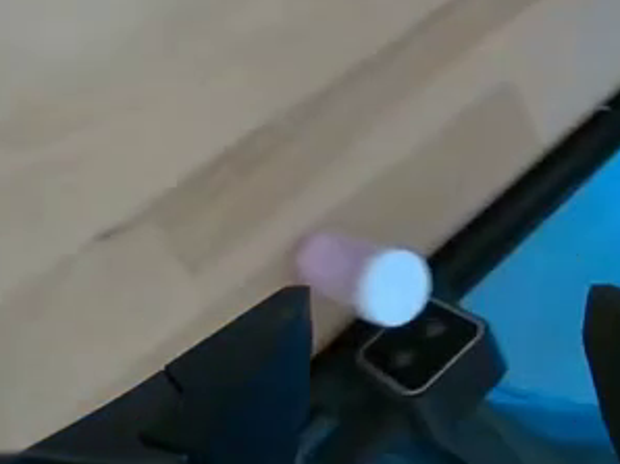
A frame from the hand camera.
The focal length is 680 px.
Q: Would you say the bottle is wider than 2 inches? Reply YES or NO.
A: NO
